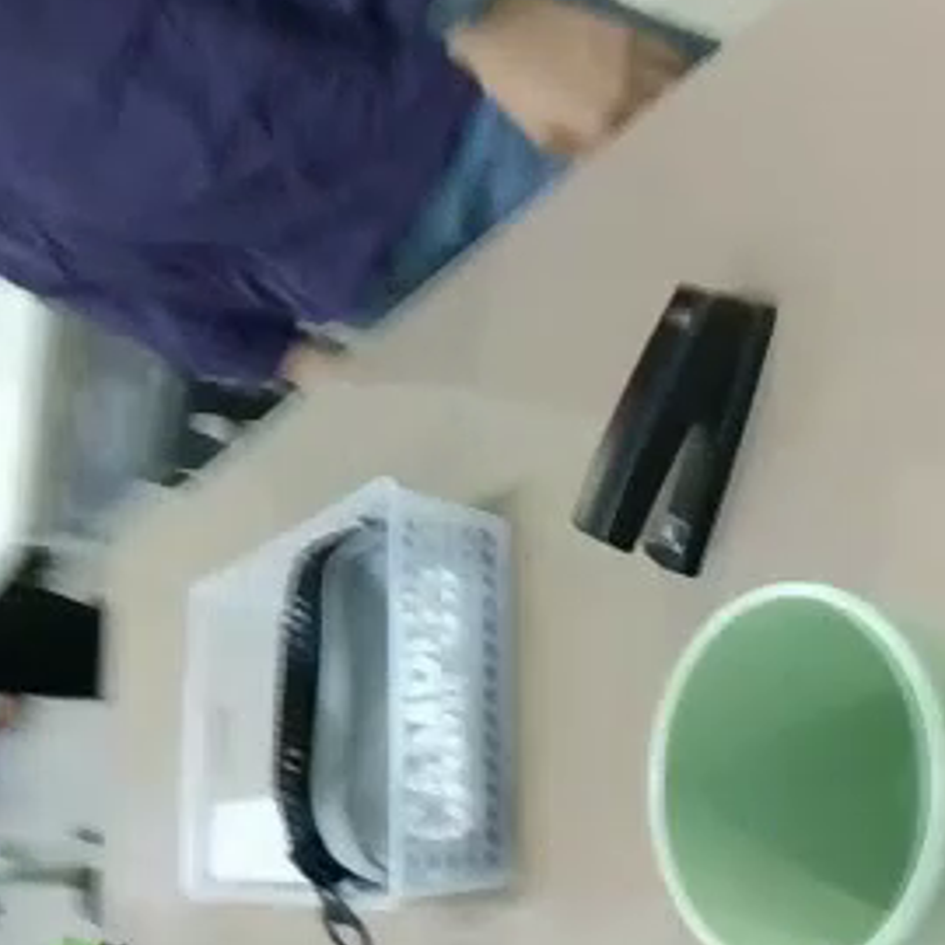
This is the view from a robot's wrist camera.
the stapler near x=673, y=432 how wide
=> 55 mm
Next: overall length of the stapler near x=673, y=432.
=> 110 mm
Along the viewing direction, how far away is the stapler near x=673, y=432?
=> 497 mm
